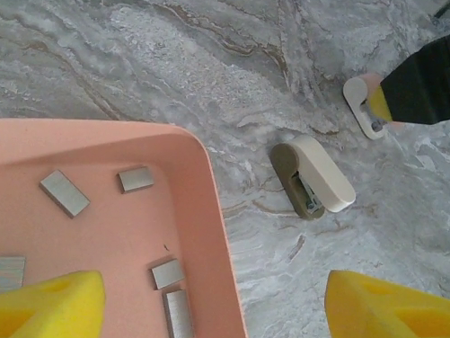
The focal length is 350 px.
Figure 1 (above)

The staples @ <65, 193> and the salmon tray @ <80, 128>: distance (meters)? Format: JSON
{"result_m": 0.041}
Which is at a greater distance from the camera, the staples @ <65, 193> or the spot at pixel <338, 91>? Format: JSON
{"result": "spot at pixel <338, 91>"}
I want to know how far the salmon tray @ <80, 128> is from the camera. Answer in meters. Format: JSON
{"result_m": 0.168}
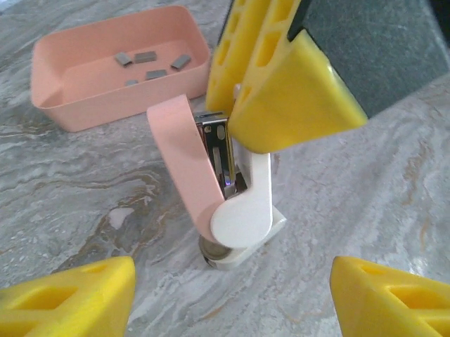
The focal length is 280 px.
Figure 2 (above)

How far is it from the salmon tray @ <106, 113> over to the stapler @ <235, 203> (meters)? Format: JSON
{"result_m": 0.231}
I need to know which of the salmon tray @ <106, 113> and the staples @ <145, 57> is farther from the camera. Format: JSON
{"result": "staples"}
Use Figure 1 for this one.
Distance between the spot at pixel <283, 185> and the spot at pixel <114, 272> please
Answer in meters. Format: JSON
{"result_m": 0.146}
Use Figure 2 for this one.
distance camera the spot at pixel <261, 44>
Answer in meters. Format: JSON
{"result_m": 0.085}
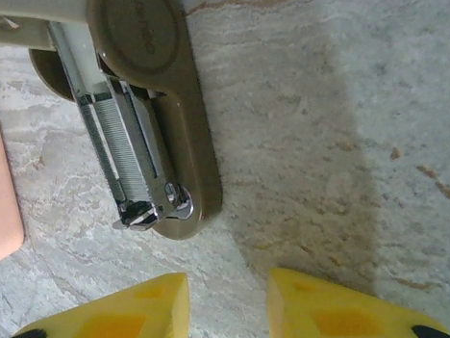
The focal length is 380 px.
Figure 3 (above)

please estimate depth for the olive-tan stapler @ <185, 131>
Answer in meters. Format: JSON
{"result_m": 0.089}
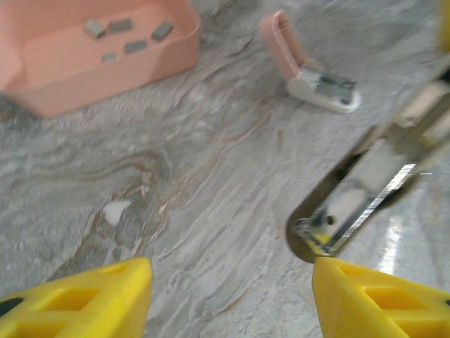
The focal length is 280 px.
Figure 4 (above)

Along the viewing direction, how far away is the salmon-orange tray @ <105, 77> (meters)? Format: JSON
{"result_m": 0.241}
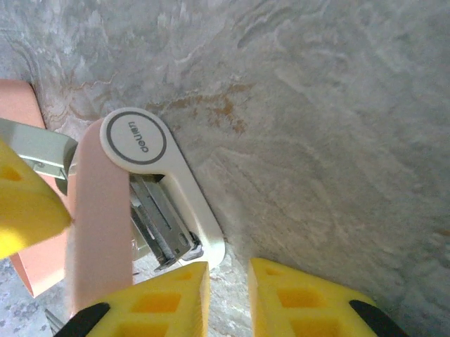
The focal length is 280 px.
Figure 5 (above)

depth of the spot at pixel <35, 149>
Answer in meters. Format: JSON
{"result_m": 0.121}
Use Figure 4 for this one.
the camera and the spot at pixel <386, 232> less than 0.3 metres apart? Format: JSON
{"result": true}
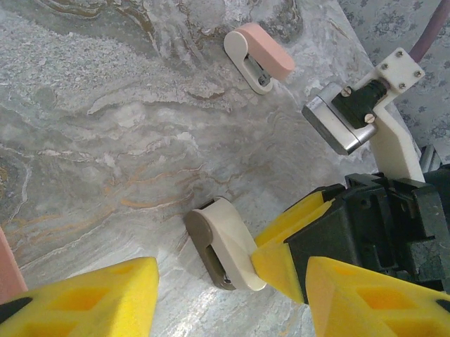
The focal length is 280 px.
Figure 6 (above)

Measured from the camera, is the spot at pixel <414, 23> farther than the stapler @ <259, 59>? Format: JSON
{"result": true}
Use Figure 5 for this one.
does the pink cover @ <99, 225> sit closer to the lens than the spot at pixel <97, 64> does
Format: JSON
{"result": true}
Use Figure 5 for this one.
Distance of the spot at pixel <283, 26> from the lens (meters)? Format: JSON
{"result_m": 0.064}
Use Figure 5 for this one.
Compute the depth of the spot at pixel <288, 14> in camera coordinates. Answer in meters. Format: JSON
{"result_m": 0.062}
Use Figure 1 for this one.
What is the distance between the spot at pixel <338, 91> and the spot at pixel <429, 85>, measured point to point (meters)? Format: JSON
{"result_m": 0.095}
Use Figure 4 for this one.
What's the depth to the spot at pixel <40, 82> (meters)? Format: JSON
{"result_m": 0.275}
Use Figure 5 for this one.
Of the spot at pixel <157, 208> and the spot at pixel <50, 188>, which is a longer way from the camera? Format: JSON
{"result": "spot at pixel <157, 208>"}
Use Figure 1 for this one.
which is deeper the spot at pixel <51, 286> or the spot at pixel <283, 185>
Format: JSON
{"result": "spot at pixel <283, 185>"}
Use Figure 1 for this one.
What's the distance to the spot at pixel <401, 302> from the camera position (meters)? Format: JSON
{"result_m": 0.073}
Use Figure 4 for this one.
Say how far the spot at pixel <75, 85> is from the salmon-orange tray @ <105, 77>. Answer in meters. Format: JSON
{"result_m": 0.026}
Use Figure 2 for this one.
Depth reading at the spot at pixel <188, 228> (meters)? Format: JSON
{"result_m": 0.230}
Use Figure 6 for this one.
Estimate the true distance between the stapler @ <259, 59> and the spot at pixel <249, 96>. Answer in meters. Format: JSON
{"result_m": 0.035}
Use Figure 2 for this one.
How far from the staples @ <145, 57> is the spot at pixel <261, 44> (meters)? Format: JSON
{"result_m": 0.303}
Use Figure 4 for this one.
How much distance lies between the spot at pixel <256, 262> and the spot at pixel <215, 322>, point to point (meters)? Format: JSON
{"result_m": 0.048}
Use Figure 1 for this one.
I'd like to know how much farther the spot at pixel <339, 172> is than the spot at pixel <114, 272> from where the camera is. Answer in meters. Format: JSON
{"result_m": 0.071}
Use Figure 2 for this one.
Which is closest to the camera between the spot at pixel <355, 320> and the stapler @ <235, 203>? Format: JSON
{"result": "spot at pixel <355, 320>"}
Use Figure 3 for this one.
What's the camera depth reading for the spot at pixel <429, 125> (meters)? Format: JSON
{"result_m": 0.063}
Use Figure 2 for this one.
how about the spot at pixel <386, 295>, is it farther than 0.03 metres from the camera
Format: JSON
{"result": true}
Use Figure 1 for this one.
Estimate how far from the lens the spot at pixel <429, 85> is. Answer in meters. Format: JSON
{"result_m": 0.286}
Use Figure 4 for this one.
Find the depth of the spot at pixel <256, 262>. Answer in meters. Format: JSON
{"result_m": 0.198}
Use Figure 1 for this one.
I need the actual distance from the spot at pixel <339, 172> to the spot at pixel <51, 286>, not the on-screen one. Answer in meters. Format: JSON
{"result_m": 0.224}
